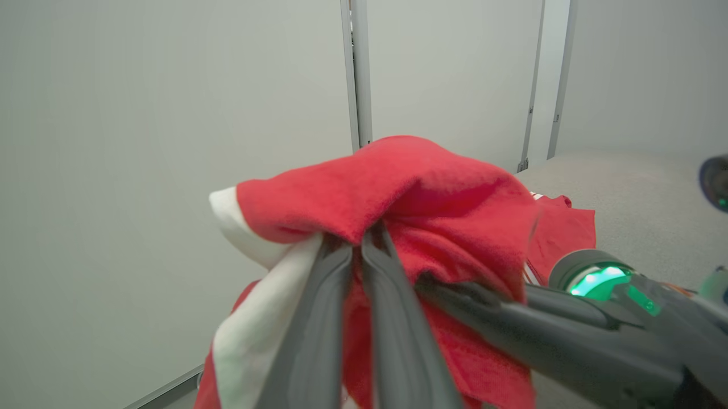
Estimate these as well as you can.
Q: Give the depth of the surface at <261, 54> relative to the camera.
A: 56.5 centimetres
Q: What's the z-distance of the surface at <112, 321> from the camera?
A: 52.5 centimetres
Q: How far from the camera would you say the surface at <611, 134> is?
A: 98.6 centimetres
Q: I'd like to know which is nearer the camera: the surface at <612, 152> or the surface at <132, 76>.
A: the surface at <132, 76>
